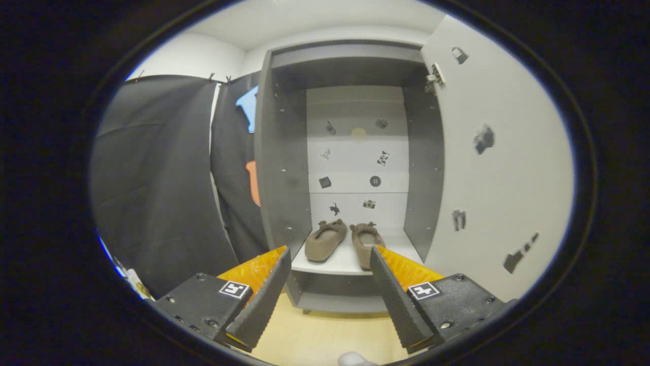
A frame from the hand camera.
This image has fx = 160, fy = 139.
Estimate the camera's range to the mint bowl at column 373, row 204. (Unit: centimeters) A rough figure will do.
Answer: I'd need a view that shows the mint bowl, and this one doesn't.
